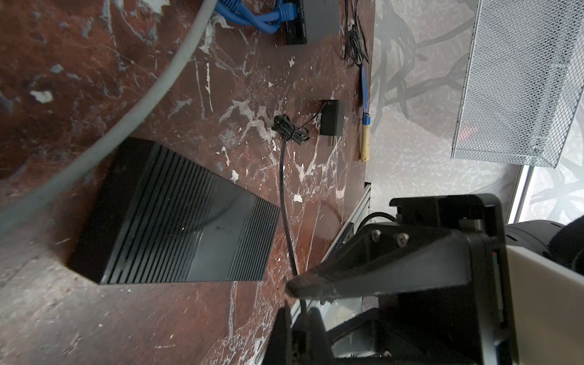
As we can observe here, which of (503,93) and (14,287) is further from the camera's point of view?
(503,93)

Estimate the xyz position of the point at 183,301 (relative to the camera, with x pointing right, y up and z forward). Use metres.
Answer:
(-0.081, -0.083, 0.187)

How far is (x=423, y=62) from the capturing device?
60.8cm

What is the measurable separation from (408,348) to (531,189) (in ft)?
2.34

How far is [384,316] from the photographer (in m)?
0.15

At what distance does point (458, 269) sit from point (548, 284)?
0.03 meters

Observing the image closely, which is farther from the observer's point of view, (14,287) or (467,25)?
(467,25)

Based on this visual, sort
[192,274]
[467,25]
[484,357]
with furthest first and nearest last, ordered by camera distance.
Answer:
1. [467,25]
2. [192,274]
3. [484,357]

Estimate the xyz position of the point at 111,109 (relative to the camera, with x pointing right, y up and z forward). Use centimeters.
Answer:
(-9.3, 3.5, 13.0)

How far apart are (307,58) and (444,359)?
300 millimetres

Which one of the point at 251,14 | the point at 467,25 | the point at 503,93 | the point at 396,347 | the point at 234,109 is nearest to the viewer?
the point at 396,347

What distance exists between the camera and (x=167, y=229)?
13.6 cm

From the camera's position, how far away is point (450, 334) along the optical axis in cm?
11.7

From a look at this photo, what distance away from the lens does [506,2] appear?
0.48 meters

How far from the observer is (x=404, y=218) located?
15.5 centimetres

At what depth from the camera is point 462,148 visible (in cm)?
56.4

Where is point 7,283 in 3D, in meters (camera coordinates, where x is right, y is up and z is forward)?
(-0.118, -0.039, 0.106)

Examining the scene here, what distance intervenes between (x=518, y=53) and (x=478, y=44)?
7.6 centimetres

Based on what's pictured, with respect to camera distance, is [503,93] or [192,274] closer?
[192,274]

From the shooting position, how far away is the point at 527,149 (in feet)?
1.70

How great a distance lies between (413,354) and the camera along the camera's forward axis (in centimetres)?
11.7

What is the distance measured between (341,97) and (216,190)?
341 mm

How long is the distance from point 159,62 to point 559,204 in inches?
33.32
